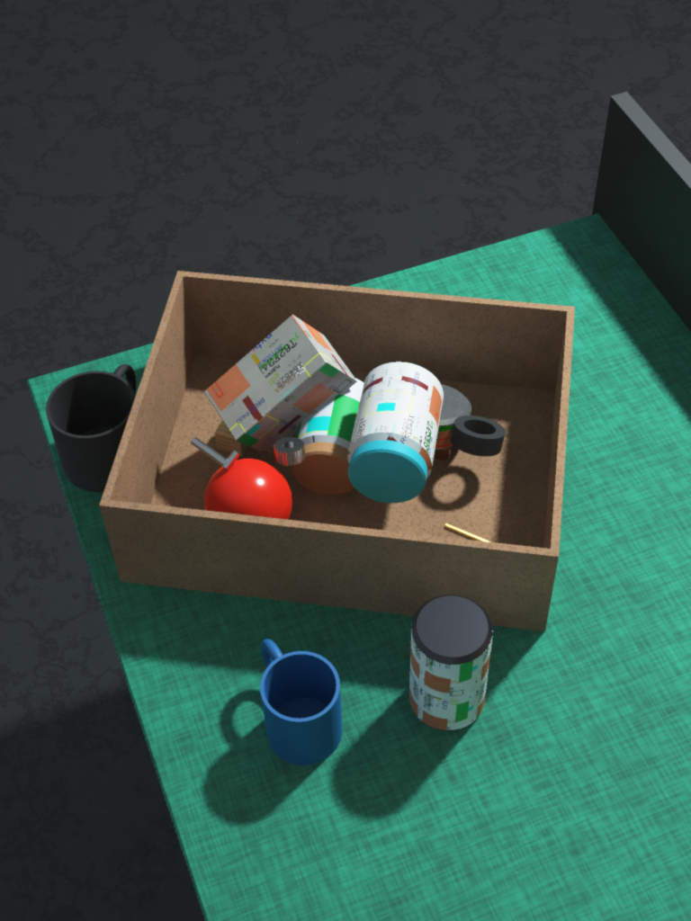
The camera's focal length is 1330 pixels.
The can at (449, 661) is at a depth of 1.06m.
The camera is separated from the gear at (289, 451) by 1.25m.
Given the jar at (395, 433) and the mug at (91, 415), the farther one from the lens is the mug.
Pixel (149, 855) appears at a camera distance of 1.80m.
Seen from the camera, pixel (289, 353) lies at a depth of 1.25m.
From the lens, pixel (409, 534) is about 1.14m away.
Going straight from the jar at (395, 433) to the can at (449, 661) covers 0.22m.
